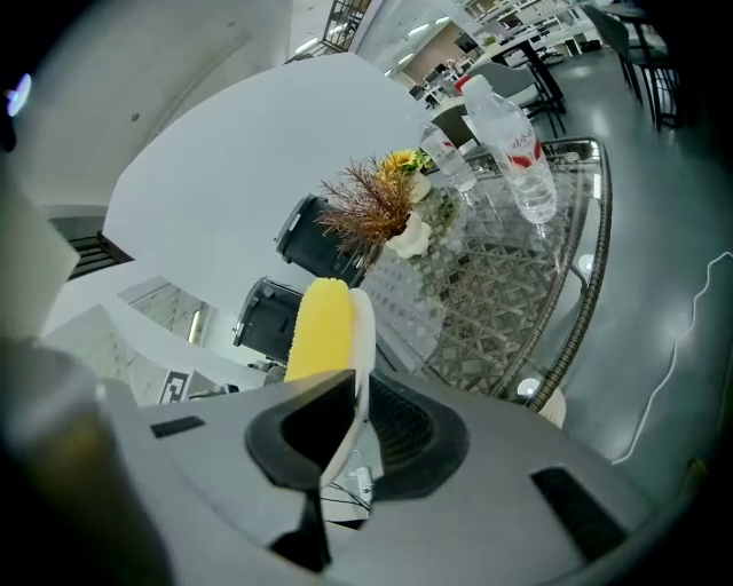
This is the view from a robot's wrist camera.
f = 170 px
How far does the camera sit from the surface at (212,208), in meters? 1.350m.
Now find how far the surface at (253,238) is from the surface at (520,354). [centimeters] 203.3cm.
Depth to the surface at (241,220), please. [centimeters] 147.7cm.
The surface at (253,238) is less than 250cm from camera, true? Yep.
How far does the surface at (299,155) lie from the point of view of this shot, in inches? 56.3in.
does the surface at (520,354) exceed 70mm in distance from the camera Yep.
